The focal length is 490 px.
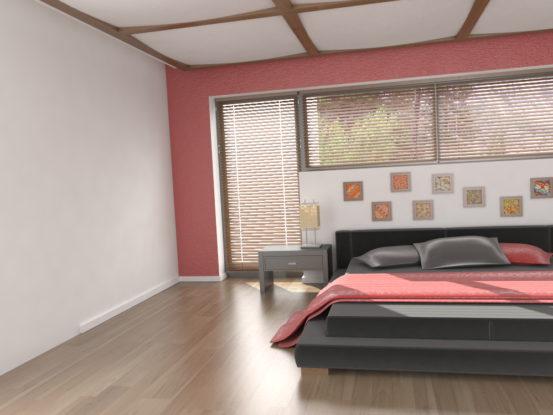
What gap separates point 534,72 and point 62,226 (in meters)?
4.62

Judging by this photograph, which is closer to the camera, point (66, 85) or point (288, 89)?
point (66, 85)

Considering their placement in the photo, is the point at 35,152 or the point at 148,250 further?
the point at 148,250

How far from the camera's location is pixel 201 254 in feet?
18.6

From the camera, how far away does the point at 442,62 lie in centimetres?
495

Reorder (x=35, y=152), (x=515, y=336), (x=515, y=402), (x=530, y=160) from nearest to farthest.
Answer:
(x=515, y=402) < (x=515, y=336) < (x=35, y=152) < (x=530, y=160)

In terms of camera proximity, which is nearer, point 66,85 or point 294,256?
point 66,85

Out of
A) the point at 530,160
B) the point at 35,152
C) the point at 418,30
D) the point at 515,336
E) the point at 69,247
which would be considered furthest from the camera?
the point at 530,160

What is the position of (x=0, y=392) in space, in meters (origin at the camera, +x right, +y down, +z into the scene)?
(-1.60, 1.07, 2.84)

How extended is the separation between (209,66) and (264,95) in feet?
2.31

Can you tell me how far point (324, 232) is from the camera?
523 centimetres

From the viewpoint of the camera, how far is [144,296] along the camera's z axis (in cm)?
490

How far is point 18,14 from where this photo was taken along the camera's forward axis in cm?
337

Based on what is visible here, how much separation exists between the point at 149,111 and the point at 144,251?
1.48 meters

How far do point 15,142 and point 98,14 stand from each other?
3.49 feet

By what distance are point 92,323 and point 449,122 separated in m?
3.95

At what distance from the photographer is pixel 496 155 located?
5059 mm

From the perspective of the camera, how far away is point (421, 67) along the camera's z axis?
4992 mm

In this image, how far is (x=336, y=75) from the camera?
518 centimetres

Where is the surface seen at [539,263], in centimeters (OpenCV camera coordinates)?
(216, 46, 403)

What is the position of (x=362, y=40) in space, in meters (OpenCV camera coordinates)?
(0.76, -1.48, 4.35)

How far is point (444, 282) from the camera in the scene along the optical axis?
3.43m

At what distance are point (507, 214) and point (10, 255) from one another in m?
4.32
